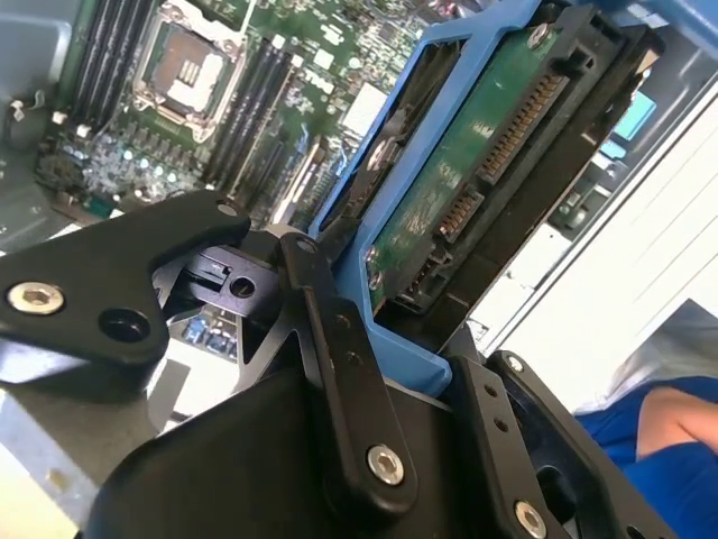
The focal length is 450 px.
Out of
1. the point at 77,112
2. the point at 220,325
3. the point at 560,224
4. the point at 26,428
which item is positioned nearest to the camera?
the point at 26,428

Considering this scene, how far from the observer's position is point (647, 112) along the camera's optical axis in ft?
0.93

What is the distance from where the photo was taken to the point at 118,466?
2.27 inches

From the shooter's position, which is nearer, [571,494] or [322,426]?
[322,426]

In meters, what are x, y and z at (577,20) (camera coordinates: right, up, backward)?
(0.049, 0.055, -0.098)

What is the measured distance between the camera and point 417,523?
69 mm

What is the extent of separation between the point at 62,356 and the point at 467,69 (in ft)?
0.40

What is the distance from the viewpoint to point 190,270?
106 mm

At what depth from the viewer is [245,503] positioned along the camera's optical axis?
59 millimetres

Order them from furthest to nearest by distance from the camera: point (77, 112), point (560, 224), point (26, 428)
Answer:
point (77, 112), point (560, 224), point (26, 428)

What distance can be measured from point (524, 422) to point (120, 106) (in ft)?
1.38

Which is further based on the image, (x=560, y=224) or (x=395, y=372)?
(x=560, y=224)

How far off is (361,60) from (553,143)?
32.3 centimetres

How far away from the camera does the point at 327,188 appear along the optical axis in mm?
434

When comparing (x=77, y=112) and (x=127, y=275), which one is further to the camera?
(x=77, y=112)

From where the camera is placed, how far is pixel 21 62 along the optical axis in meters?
0.33

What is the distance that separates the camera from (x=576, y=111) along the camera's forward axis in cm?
10.2

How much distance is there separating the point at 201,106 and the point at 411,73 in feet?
0.90

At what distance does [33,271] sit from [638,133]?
33.2cm

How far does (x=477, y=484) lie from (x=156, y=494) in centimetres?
5.3

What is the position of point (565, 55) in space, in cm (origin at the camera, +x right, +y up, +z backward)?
(4.6, 4.7, -9.8)

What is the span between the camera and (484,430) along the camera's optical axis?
87 mm

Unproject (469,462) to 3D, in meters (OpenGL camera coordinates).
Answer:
(0.021, -0.037, -0.084)
